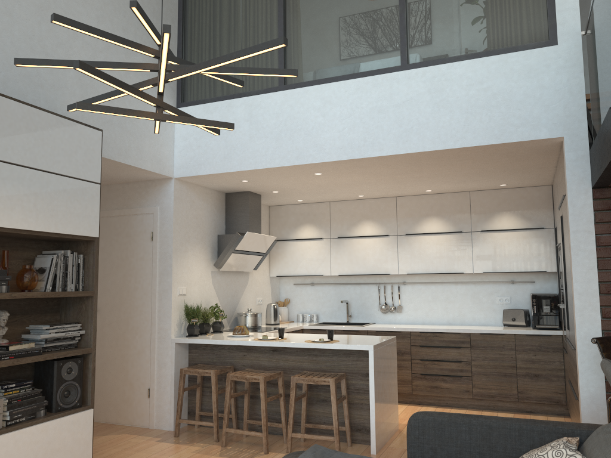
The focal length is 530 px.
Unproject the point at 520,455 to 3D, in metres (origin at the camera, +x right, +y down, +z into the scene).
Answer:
(1.06, 1.12, 2.61)

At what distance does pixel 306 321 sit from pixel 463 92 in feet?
12.6

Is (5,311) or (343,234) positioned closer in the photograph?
(5,311)

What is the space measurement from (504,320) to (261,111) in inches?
141

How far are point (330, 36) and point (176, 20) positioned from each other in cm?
171

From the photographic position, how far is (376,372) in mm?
4307

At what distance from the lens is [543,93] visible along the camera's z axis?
395 centimetres

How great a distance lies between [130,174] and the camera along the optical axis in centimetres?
501

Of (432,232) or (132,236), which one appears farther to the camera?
(432,232)

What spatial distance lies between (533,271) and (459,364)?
50.9 inches

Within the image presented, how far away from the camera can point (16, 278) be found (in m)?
3.35

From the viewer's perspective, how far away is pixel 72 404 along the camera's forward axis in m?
3.55

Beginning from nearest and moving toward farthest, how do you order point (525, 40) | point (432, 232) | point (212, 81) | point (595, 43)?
point (595, 43) < point (525, 40) < point (212, 81) < point (432, 232)

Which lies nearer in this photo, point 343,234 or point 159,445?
point 159,445

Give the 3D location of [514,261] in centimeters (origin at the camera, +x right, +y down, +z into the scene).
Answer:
(231, 36, 585)

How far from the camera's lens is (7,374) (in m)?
3.43

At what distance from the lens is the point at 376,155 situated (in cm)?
441

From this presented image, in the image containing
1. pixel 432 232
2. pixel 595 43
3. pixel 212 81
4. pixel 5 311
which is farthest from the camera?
pixel 432 232

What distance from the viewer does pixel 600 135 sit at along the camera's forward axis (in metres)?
3.22

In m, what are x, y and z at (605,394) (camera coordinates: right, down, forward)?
(2.05, 1.13, 3.62)

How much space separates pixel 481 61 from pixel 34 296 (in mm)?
3620

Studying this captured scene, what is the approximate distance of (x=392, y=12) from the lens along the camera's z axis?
452 centimetres

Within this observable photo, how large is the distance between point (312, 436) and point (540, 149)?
115 inches
